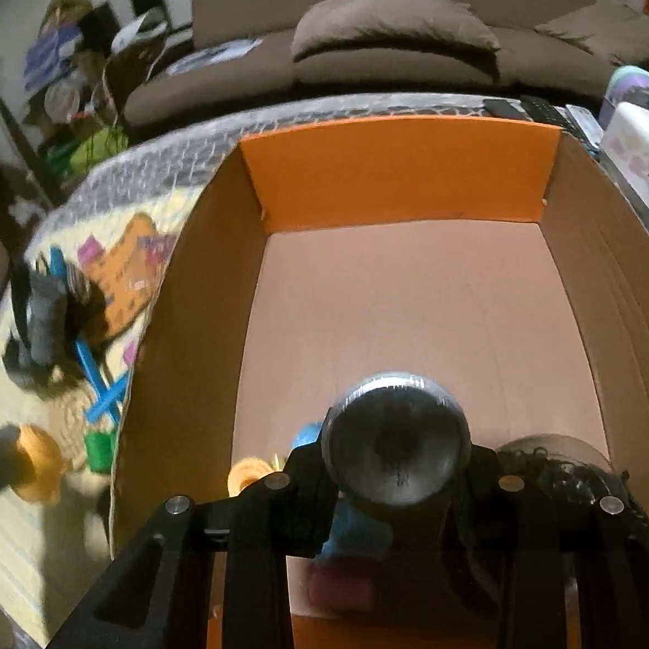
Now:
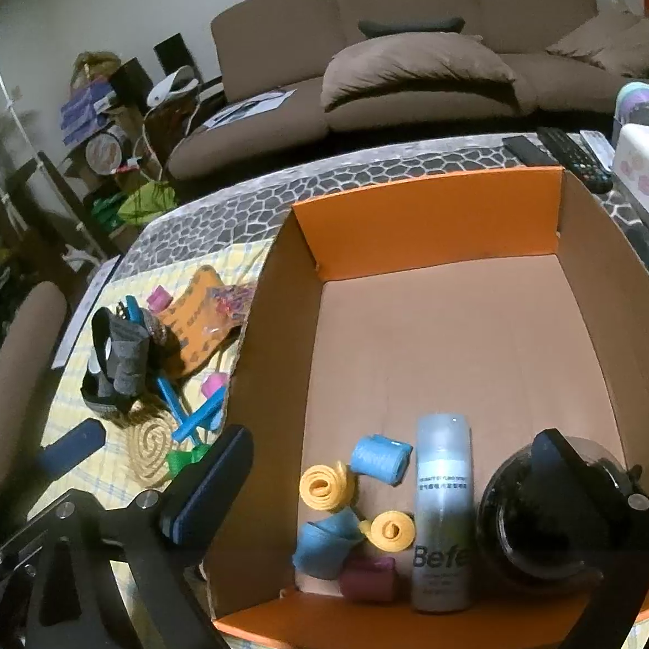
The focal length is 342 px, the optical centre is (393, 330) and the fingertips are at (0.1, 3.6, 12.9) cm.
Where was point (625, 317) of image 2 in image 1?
[623, 300]
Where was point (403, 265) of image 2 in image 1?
[363, 220]
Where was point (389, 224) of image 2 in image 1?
[350, 168]
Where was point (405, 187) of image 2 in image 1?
[370, 126]
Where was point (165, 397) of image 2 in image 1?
[84, 365]
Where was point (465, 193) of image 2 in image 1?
[441, 142]
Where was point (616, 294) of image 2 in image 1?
[613, 273]
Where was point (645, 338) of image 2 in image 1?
[647, 327]
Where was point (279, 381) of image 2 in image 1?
[204, 351]
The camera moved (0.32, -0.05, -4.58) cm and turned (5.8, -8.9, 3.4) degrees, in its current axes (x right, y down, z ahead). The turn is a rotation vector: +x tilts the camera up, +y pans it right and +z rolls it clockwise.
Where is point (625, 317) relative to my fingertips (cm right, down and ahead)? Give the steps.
Match in image 1: (623, 300)
Lens distortion: significant, but it mostly cancels in the depth
Corrected for the turn = (623, 300) rotated by (-5.8, 8.9, -3.4) degrees = (707, 316)
Parallax in x = 707 - 625 = 82 px
Pixels from centre = 707 - 393 = 314 px
Depth = (focal length × move right - pixels from centre × move ahead) / parallax = (342 × 0.32 - 314 × (-4.58)) / 82 = (109.44 - (-1438.12)) / 82 = 1547.56 / 82 = 18.9 cm
Right of the camera ≈ 15.5 cm
Down from the camera ≈ -0.9 cm
From the fingertips = (right, down, depth) - fingertips = (15.5, -0.9, 18.9) - (0.1, 3.6, 12.9) = (15.4, -4.5, 6.0) cm
Would the fingertips close on that exact spot? no
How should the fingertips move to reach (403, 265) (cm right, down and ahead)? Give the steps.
Match in image 1: (363, 220)
Lens distortion: small
Corrected for the turn = (363, 220) rotated by (-5.8, 8.9, -3.4) degrees = (411, 258)
Parallax in x = 411 - 403 = 8 px, too small to triangulate
Estimated depth ≈ 31.6 cm
Right of the camera = (x - centre x) × depth / focal length = (403 - 393) × 31.6 / 342 = 0.9 cm
Down from the camera = (y - centre y) × depth / focal length = (265 - 330) × 31.6 / 342 = -6.0 cm
From the fingertips = (right, down, depth) - fingertips = (0.9, -6.0, 31.6) - (0.1, 3.6, 12.9) = (0.8, -9.6, 18.7) cm
Would the fingertips close on that exact spot? no
